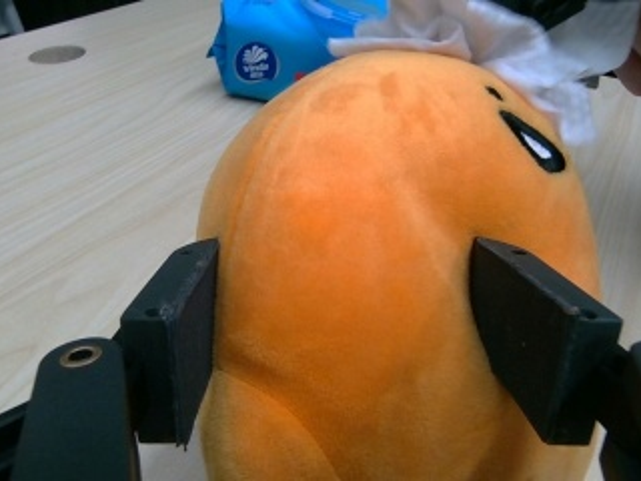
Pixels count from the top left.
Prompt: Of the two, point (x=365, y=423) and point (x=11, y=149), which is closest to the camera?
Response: point (x=365, y=423)

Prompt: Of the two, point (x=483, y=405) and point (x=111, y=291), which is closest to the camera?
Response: point (x=483, y=405)

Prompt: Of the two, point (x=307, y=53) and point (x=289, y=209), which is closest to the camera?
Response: point (x=289, y=209)

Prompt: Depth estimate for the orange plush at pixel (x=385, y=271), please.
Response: about 3.1 inches

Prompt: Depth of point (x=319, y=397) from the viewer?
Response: about 3.0 inches

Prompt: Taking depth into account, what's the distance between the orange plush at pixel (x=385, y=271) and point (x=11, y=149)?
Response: about 11.8 inches

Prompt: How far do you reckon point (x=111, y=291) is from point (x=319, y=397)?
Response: about 5.9 inches

